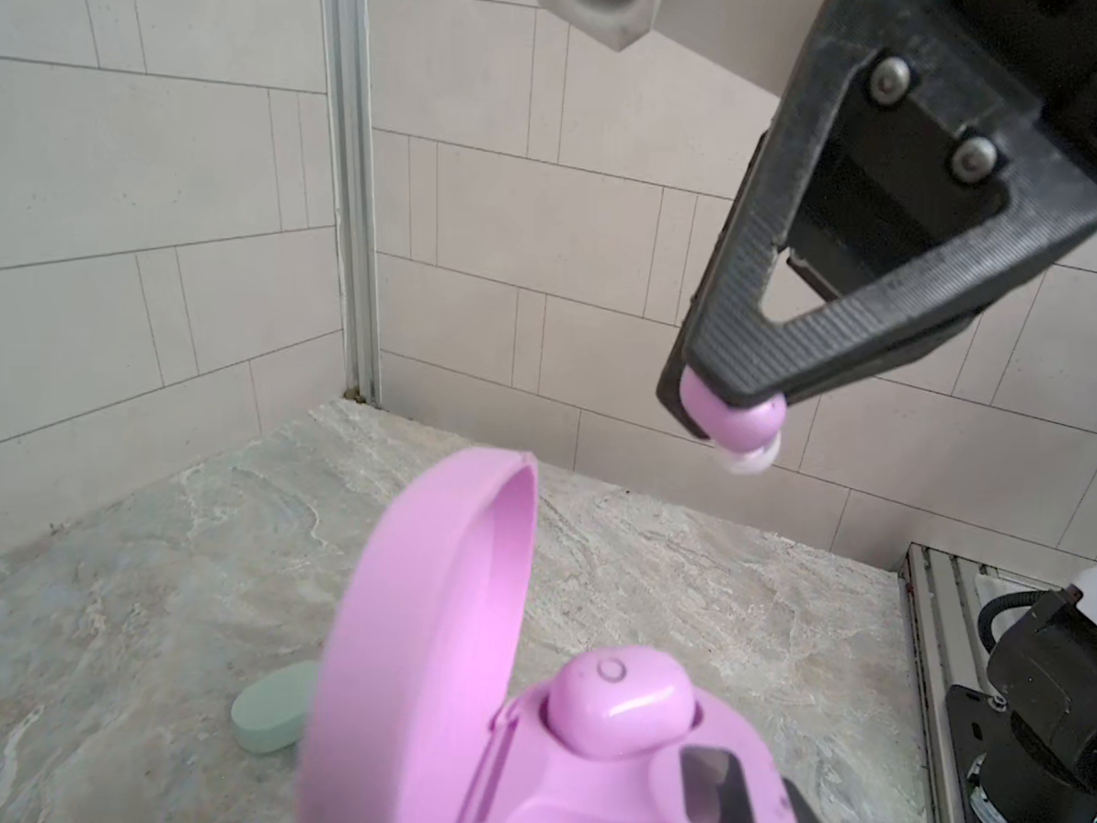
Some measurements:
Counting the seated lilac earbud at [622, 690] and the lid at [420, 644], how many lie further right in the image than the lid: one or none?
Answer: one
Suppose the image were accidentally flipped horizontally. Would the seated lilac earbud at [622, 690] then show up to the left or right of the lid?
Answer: left
